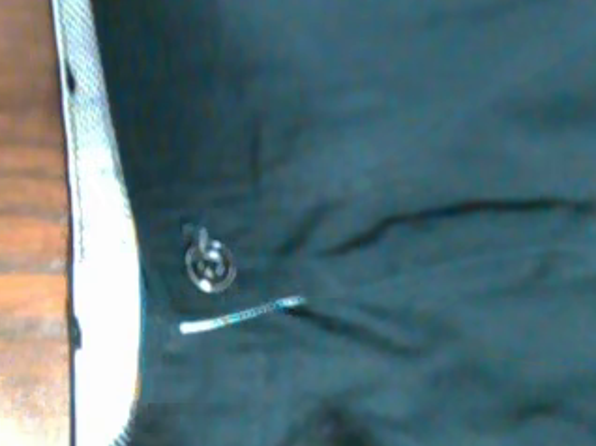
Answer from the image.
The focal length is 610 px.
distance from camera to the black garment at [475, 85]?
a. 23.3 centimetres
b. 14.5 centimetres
a
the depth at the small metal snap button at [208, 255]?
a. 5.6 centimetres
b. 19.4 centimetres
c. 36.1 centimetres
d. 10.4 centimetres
b
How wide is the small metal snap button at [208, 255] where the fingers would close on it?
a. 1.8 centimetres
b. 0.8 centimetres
a
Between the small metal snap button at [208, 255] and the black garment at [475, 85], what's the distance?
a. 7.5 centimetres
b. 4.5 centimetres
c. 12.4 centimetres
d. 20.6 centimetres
c
